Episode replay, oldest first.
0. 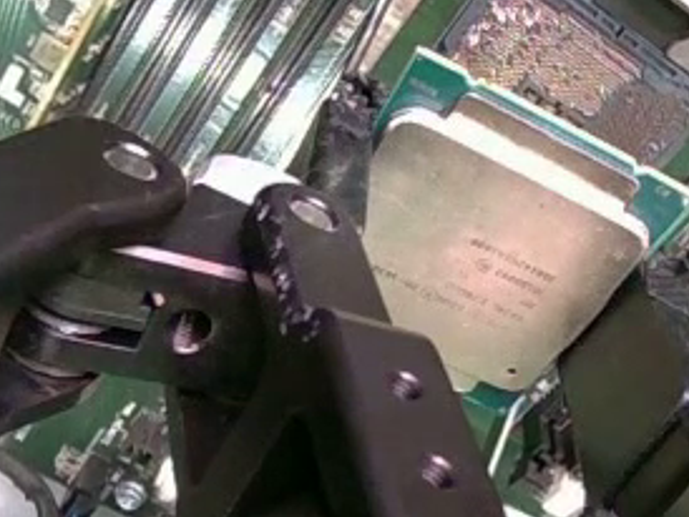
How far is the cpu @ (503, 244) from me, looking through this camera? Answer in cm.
14.8 centimetres
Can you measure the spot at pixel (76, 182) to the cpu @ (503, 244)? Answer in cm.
6.9 centimetres
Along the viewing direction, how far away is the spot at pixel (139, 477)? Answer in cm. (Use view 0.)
25.2 centimetres
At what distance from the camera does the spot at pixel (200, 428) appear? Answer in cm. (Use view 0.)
11.2 centimetres
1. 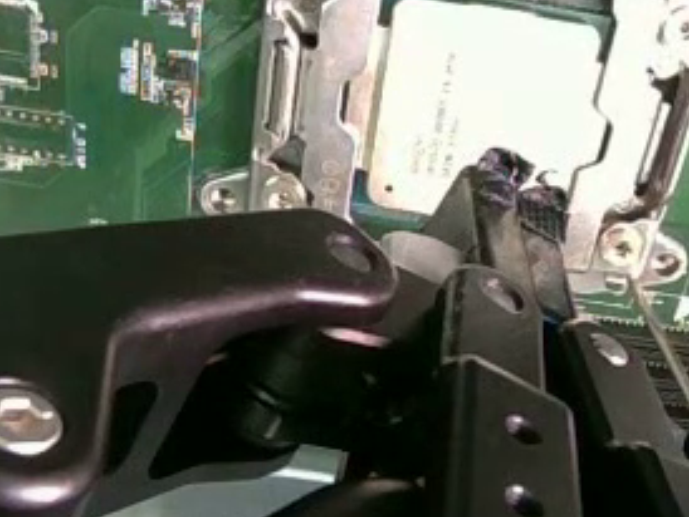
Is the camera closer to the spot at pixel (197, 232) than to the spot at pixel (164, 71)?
yes
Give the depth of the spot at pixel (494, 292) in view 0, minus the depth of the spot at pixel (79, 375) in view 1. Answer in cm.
7.3 centimetres
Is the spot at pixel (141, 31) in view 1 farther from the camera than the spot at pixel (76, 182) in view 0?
yes
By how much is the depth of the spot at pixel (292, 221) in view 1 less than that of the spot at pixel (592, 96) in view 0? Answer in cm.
7.8 centimetres
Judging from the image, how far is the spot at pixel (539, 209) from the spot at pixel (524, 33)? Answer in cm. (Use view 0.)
5.4 centimetres
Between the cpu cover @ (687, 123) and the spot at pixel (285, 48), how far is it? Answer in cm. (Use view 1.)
7.7 centimetres
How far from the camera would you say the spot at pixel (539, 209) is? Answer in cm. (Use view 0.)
14.4 centimetres
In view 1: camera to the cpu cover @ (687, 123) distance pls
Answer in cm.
18.7 centimetres
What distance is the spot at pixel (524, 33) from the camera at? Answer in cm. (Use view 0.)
18.5 centimetres
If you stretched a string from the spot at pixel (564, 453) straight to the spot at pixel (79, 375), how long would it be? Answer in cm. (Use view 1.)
4.4 centimetres
